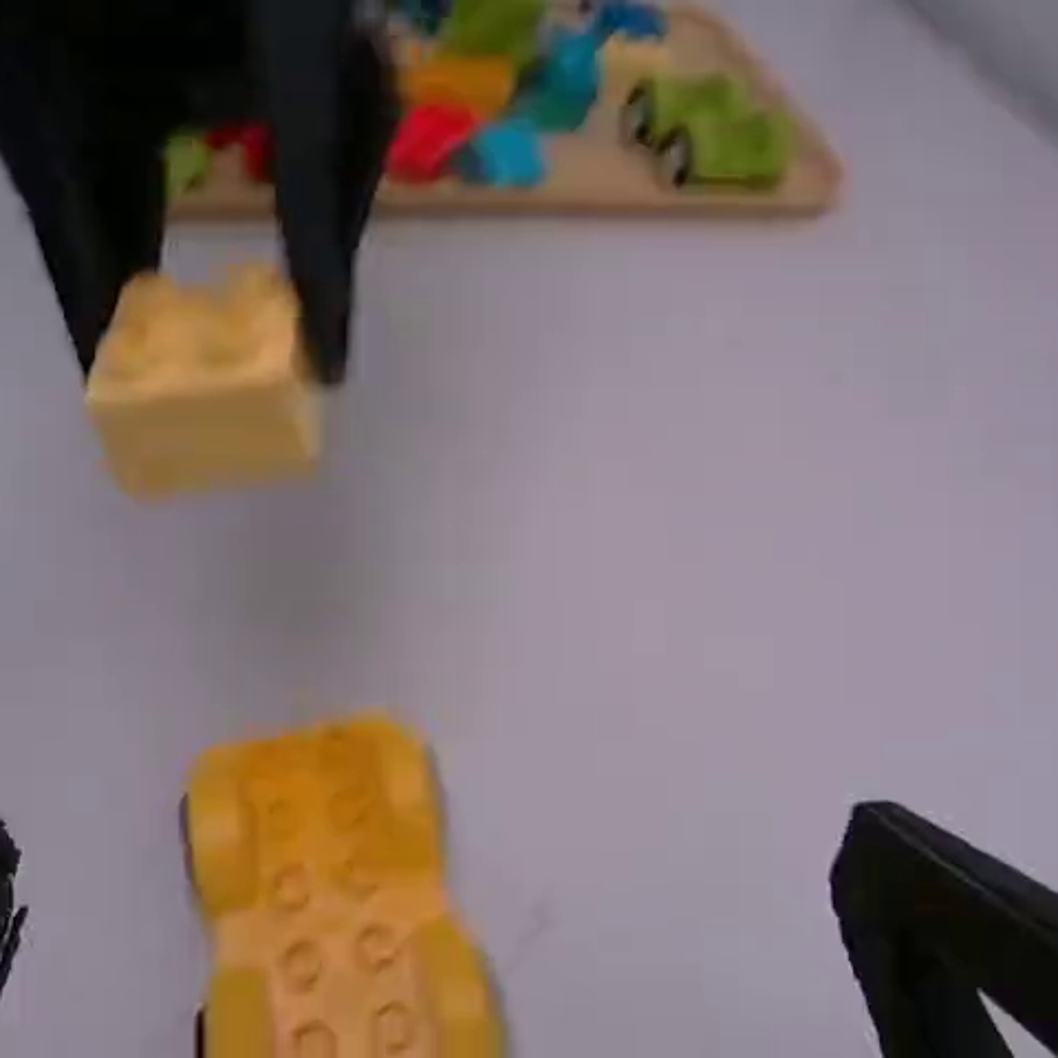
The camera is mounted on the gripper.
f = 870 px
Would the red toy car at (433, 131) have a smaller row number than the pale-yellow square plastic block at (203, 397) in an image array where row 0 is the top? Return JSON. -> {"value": "yes"}
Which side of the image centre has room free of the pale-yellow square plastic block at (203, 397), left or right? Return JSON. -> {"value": "right"}
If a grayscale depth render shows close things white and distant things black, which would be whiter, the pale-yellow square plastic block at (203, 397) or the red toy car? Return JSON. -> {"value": "the pale-yellow square plastic block"}
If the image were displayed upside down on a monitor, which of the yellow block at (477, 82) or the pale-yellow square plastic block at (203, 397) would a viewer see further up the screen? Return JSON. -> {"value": "the pale-yellow square plastic block"}
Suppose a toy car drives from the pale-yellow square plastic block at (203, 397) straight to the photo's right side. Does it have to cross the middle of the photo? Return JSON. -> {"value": "yes"}
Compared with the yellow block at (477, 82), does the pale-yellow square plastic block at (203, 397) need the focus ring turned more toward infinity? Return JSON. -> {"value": "no"}
